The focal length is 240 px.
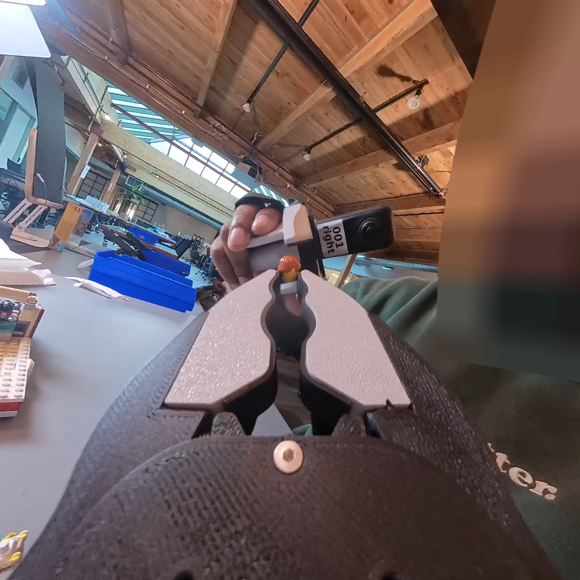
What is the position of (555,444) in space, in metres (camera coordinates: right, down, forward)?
(0.191, 0.111, 0.175)

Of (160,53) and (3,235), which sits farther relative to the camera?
(160,53)

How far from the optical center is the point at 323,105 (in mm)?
3351

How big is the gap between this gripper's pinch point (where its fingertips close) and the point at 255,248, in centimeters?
5.6

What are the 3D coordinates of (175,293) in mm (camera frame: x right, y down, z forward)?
(-354, 12, 750)

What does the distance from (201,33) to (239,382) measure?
4.500 metres

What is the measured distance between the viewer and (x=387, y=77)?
2556 millimetres

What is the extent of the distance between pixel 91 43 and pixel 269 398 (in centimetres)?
596.2

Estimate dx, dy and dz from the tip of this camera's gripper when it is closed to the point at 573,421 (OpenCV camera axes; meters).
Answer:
(0.207, 0.105, 0.033)

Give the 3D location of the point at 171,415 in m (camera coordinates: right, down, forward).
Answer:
(-0.030, 0.031, 0.061)

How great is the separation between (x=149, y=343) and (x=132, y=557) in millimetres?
461

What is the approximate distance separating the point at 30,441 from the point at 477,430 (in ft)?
1.189

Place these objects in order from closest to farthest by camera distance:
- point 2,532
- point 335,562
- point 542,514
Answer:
1. point 335,562
2. point 2,532
3. point 542,514

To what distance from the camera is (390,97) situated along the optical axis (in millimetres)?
2769

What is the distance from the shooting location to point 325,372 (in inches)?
2.82

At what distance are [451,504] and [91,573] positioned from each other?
0.059m

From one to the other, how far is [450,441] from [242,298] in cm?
8.0

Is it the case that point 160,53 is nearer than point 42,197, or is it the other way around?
point 42,197

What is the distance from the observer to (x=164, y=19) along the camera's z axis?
306.9 cm

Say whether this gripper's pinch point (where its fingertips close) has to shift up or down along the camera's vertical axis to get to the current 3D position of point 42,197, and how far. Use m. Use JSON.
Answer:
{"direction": "up", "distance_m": 0.313}

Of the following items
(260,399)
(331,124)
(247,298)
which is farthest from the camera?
(331,124)

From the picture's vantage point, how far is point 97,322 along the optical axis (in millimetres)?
428

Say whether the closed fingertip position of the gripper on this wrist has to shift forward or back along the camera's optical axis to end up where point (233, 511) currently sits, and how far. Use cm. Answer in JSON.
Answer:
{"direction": "back", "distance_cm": 10.2}

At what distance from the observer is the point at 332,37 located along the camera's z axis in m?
2.454

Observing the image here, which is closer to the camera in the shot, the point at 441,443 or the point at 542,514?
the point at 441,443

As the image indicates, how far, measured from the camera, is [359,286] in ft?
1.479

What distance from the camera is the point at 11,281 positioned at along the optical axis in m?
0.417
